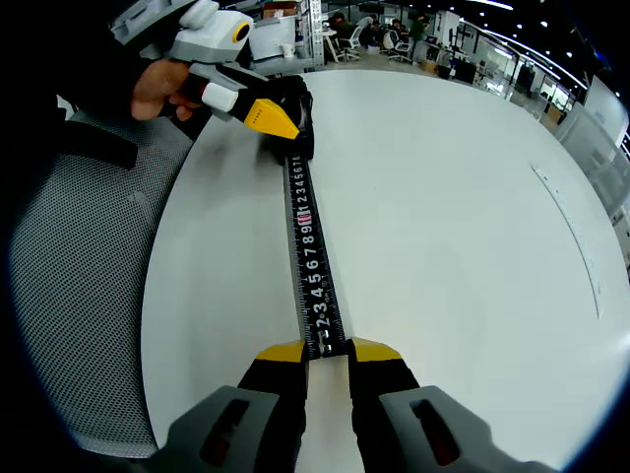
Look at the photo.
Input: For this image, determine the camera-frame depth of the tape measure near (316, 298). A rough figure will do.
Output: 5 inches
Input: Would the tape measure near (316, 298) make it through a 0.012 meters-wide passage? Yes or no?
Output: No
